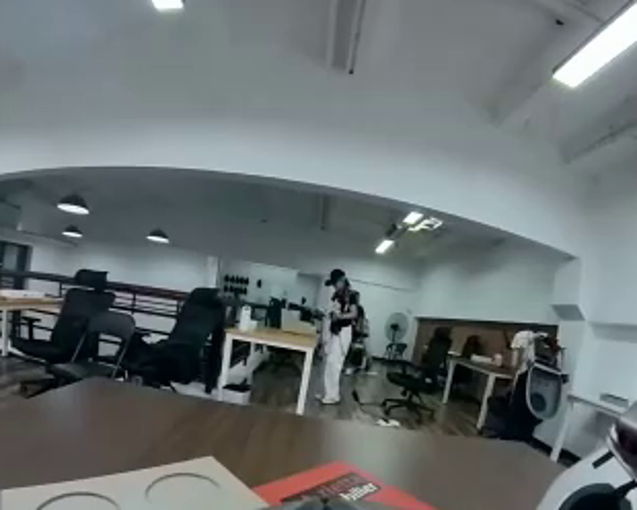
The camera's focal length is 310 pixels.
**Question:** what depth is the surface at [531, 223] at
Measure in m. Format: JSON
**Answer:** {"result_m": 2.81}

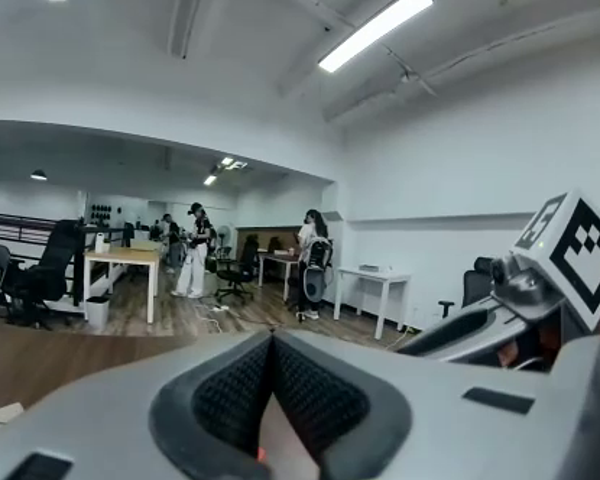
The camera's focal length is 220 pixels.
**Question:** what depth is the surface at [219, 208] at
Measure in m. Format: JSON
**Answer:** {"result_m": 4.99}

